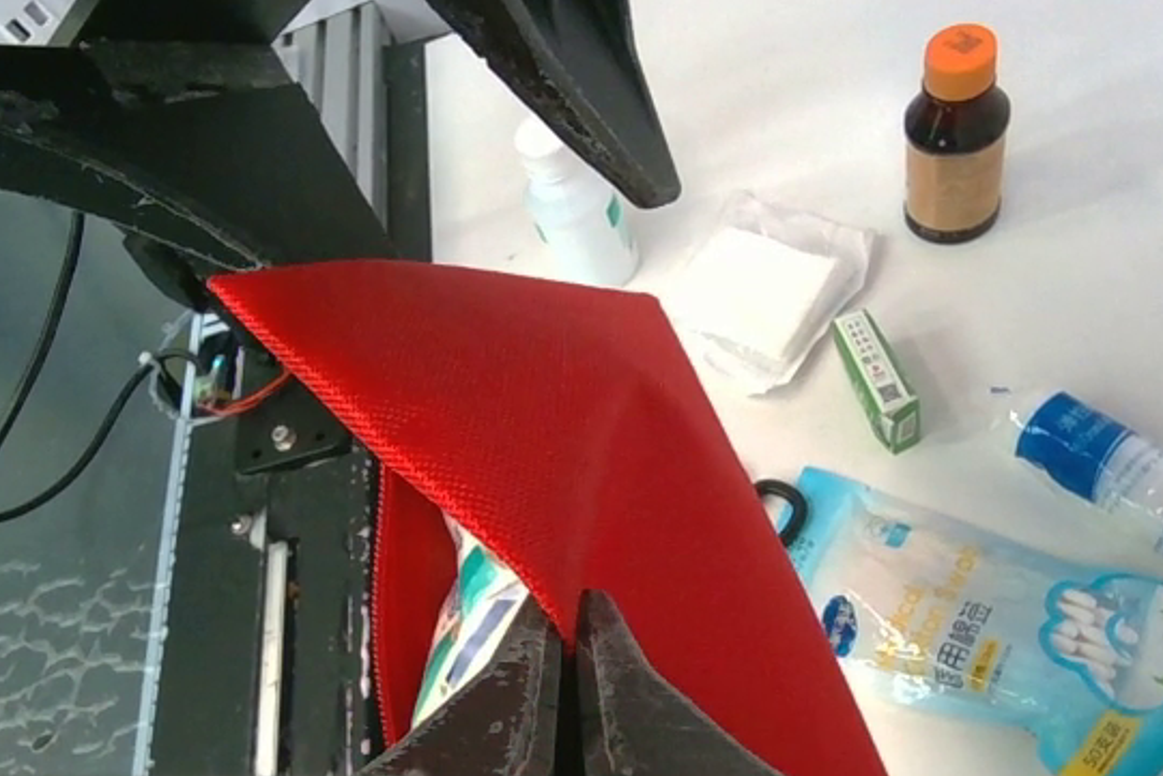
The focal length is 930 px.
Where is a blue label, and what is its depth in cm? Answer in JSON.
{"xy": [1069, 439], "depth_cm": 36.1}
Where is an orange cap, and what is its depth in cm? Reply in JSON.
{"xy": [962, 50], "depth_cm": 38.1}
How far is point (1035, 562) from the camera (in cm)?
36.7
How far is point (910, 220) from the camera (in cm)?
45.8
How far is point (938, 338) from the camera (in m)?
0.433
